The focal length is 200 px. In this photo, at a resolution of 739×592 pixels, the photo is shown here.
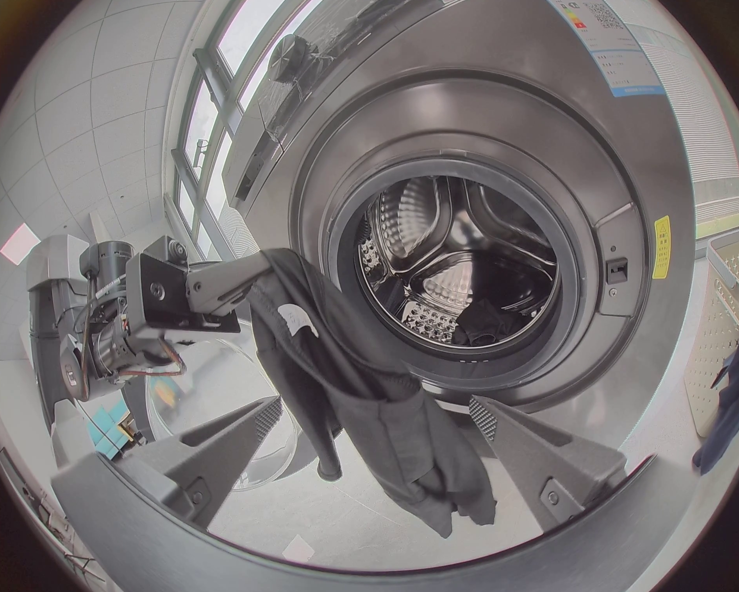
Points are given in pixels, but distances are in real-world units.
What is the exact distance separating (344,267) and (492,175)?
0.231m

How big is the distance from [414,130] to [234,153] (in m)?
0.306

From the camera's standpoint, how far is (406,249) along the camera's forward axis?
1.817 ft

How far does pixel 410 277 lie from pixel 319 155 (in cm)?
44.8

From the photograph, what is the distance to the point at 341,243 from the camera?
26.8 cm

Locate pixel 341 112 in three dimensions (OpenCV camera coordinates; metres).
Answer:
(-0.028, -0.180, 0.156)

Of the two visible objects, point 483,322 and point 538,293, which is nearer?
point 483,322

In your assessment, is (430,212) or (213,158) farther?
(213,158)

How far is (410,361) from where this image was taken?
0.339 meters

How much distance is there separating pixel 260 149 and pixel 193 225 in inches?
137.33

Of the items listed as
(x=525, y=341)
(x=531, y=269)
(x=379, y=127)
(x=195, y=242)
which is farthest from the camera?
(x=195, y=242)

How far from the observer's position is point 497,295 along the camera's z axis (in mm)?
493

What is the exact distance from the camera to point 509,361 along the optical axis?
0.796 ft

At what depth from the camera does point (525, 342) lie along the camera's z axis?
0.239 metres

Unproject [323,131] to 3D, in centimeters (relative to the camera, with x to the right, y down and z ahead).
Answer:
(-5.0, -17.6, 17.6)

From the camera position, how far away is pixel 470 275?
49.8 centimetres

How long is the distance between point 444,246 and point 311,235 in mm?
337

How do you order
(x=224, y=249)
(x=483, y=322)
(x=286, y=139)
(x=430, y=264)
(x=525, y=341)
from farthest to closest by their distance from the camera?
(x=224, y=249) → (x=430, y=264) → (x=483, y=322) → (x=525, y=341) → (x=286, y=139)

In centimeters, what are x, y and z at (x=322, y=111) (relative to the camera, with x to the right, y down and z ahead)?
(-4.9, -19.0, 16.0)

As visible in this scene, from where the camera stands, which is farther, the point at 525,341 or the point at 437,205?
the point at 437,205

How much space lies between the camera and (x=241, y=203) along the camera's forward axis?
324 mm

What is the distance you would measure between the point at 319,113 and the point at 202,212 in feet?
9.883

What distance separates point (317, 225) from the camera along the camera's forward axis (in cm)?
26.8
